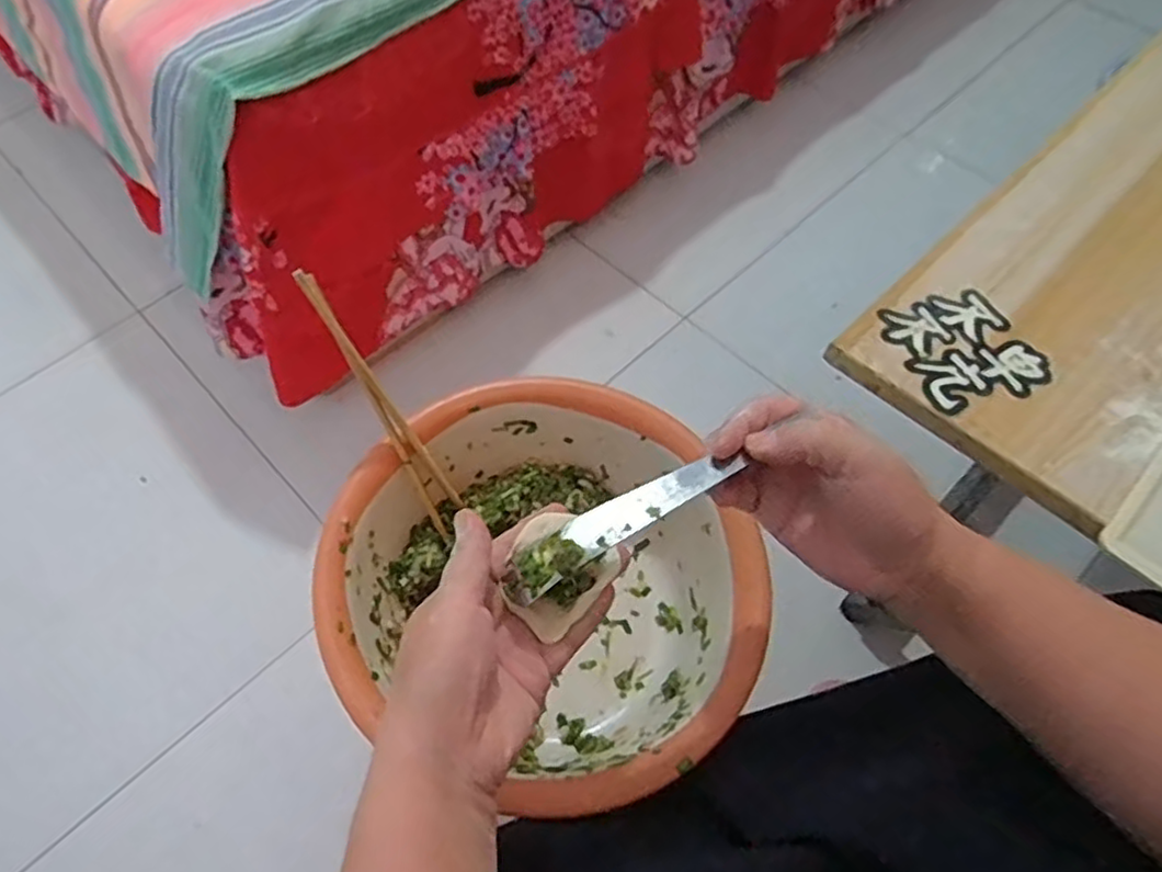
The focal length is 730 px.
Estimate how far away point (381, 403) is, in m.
0.492
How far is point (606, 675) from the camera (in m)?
0.465
